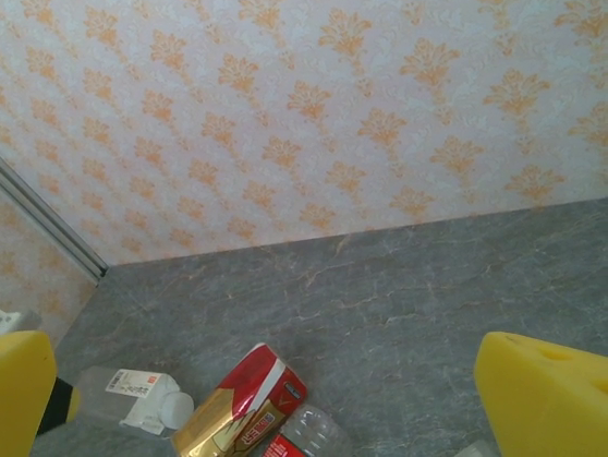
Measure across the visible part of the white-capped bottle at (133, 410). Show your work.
Actual size ≈ 8.1 cm
Endpoints: (130, 434), (138, 371)
Size in pixels = √((138 − 130)² + (434 − 371)²) = 64 px
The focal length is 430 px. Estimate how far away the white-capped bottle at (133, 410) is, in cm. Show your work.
Distance = focal length × actual size ÷ size in pixels = 430 × 8.1 ÷ 64 = 54.4 cm
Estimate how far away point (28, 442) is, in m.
0.086
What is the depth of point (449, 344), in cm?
44.1
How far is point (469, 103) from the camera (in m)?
0.461
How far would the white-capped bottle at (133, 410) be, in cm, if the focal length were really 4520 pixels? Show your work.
Distance = focal length × actual size ÷ size in pixels = 4520 × 8.1 ÷ 64 = 572.1 cm
